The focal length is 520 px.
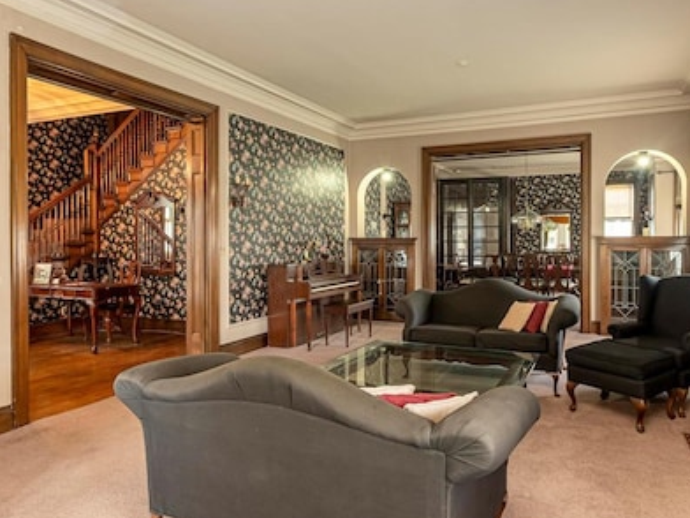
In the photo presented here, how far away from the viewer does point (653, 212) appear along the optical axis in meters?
8.75

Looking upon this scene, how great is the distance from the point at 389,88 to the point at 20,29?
3.42 m

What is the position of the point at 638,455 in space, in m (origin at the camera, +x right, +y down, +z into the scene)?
(1.64, 1.09, 2.85)

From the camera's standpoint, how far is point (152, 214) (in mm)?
6789

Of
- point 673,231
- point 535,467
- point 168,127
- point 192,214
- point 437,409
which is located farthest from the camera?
point 673,231

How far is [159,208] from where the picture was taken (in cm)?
674

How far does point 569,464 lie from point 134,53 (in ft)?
14.0

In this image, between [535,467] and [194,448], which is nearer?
[194,448]

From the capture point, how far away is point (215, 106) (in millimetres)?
5147

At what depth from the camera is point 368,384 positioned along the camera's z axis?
2.97 meters

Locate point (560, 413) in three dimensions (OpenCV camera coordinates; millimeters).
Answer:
(1502, 1065, 3568)

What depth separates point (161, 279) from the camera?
686cm

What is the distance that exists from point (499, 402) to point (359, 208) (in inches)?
243

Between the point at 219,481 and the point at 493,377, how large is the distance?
1708mm

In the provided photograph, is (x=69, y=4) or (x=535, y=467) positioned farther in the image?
(x=69, y=4)

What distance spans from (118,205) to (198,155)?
2495 mm

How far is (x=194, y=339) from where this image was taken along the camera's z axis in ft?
16.8

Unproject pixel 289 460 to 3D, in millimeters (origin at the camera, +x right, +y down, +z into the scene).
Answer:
(-172, 642, 1705)

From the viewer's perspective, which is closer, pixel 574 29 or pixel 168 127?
pixel 574 29

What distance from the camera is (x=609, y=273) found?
19.9 feet

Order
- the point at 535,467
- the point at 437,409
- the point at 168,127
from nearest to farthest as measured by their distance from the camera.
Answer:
the point at 437,409
the point at 535,467
the point at 168,127

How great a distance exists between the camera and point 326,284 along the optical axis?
632cm

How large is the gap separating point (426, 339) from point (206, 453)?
9.66ft
